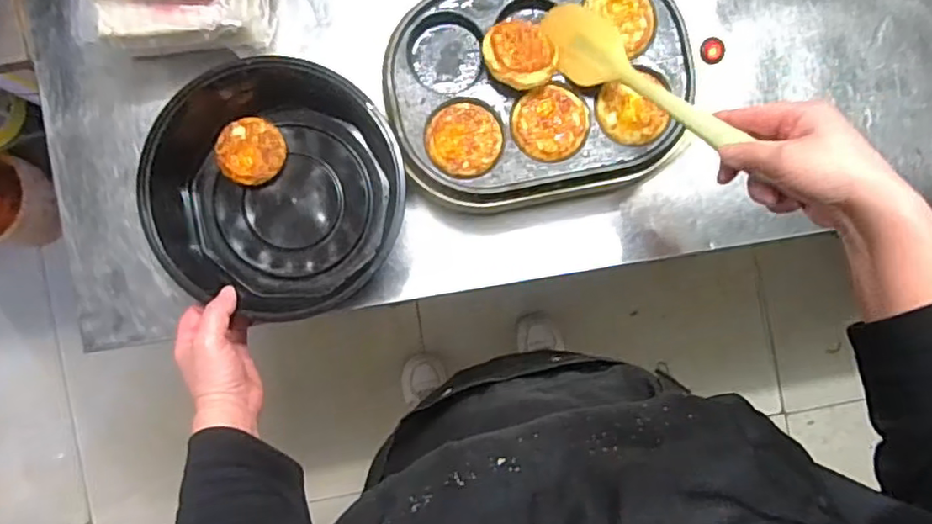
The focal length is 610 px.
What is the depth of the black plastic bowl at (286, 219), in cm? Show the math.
Opposite edges: (136, 189), (406, 189)
Actual span: about 24.7 cm
Span in pixels = 406 - 136 = 270 px
Depth = focal length * actual span / span in pixels = 610 * 24.7 / 270 = 55.8 cm
